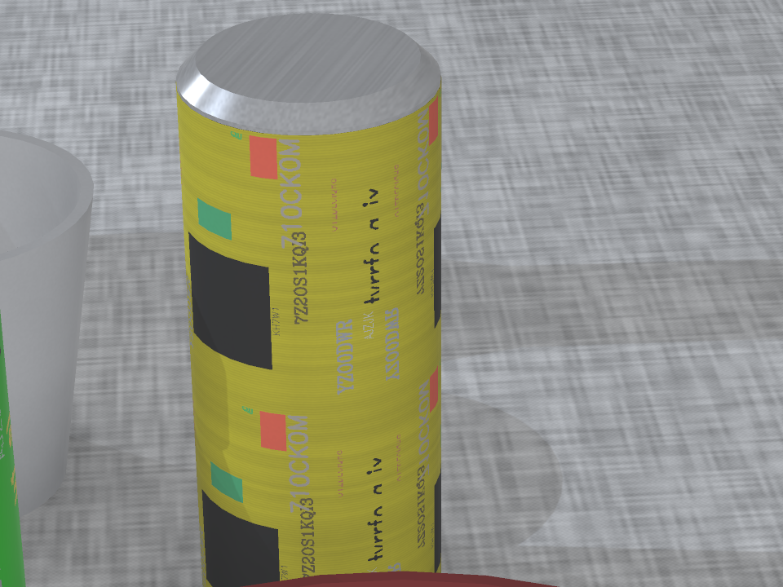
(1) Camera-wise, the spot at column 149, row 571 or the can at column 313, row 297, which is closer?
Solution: The can at column 313, row 297
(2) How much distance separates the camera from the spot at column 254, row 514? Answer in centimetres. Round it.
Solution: Around 54 centimetres
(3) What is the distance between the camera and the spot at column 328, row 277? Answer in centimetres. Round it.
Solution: Around 51 centimetres
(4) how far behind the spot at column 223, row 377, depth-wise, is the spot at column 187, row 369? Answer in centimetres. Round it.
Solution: Around 14 centimetres
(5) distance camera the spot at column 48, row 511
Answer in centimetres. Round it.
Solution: Around 61 centimetres
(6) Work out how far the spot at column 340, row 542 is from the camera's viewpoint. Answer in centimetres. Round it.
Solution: Around 54 centimetres
